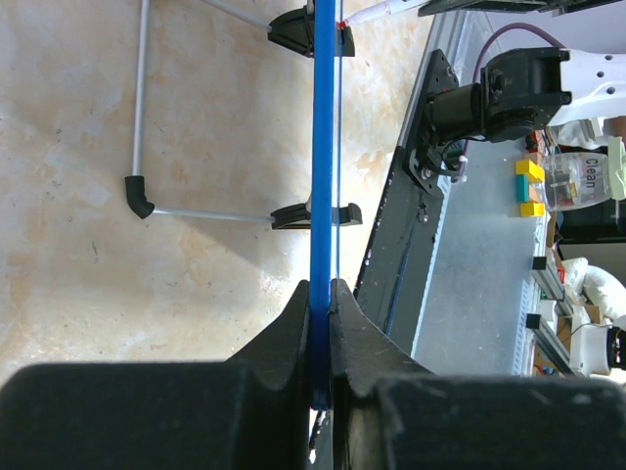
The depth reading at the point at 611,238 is 162 inches.
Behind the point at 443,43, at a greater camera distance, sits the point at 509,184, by 7 inches.
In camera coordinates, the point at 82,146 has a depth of 9 inches.
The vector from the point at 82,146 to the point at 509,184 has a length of 29 inches.
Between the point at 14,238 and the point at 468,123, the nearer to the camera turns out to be the point at 14,238.
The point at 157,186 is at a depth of 11 inches.
